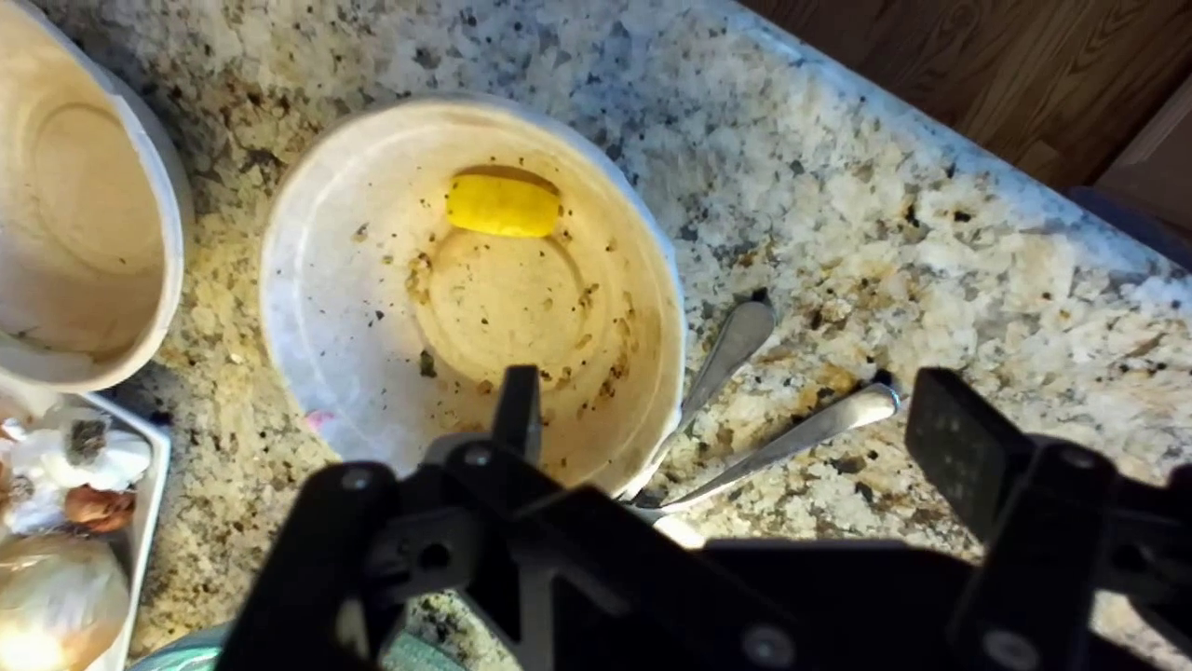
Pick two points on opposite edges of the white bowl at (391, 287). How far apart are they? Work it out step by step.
Actual size: about 19.2 cm
Opposite edges: (262, 269), (679, 306)
Size in the image = sqrt((679 - 262)^2 + (306 - 269)^2) = 419 px
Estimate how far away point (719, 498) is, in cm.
36.8
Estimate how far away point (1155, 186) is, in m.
0.93
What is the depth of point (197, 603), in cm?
50.2
